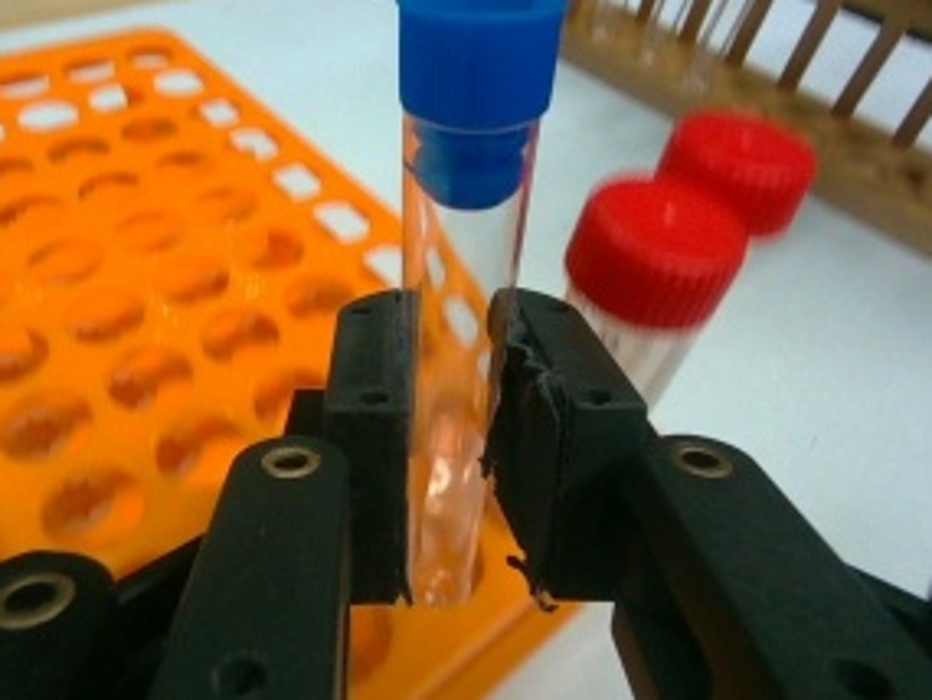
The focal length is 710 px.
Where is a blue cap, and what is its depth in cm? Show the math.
Position in the image: (479, 24)
Endpoints: (400, 55), (557, 55)
Size in the image = 557 - 400 = 157 px
Physical size ≈ 1.3 cm
Depth = focal length · physical size / size in the image = 710 · 1.3 / 157 = 5.9 cm
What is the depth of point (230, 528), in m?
0.063
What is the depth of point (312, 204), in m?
0.201
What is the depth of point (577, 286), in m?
0.091
